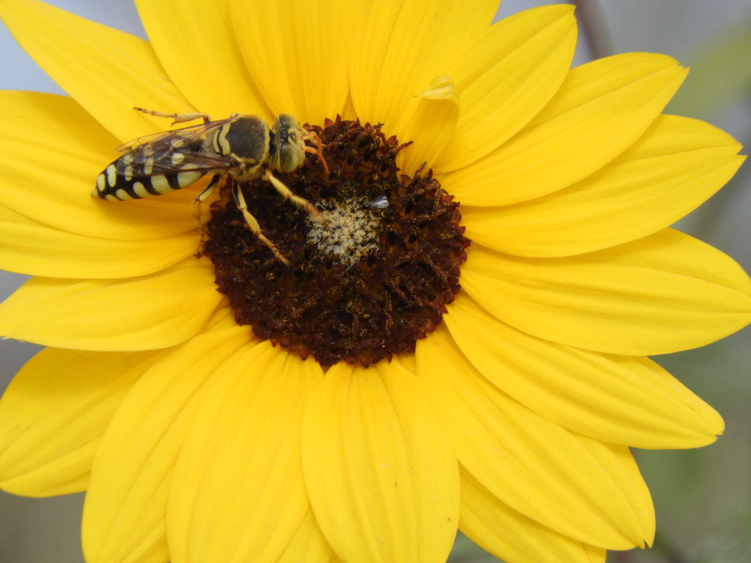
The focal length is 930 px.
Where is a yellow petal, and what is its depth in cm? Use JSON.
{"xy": [615, 196], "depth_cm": 7.3}
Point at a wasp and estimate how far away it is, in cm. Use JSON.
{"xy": [215, 159], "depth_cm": 7.3}
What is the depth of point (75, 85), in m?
0.070
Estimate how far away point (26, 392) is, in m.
0.071
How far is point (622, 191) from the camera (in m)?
0.072
